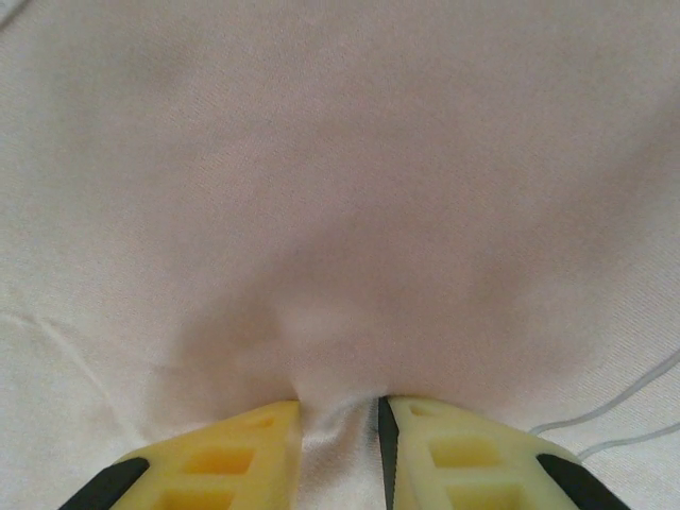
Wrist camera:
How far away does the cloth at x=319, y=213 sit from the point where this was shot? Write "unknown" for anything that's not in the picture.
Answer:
7.6 cm
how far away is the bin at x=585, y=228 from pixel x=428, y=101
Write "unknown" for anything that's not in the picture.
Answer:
unknown
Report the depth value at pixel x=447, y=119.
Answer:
6.8 cm
